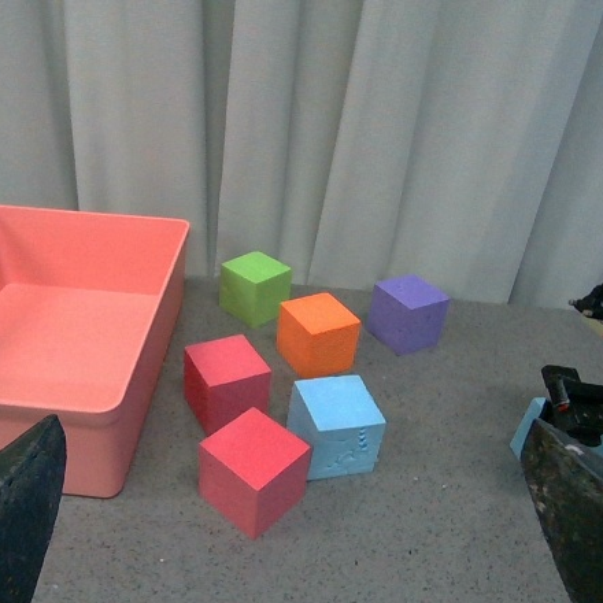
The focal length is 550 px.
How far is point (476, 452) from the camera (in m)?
0.490
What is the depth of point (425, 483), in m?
0.457
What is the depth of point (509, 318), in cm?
69.1
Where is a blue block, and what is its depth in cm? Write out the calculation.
Position in the image: (336, 417)
Edges: (330, 377), (343, 474)
Span in the image = √((343 - 330)² + (474 - 377)²) = 98 px
Physical span ≈ 8.0 cm
Depth = focal length × physical span / span in the image = 550 × 8.0 / 98 = 44.9 cm
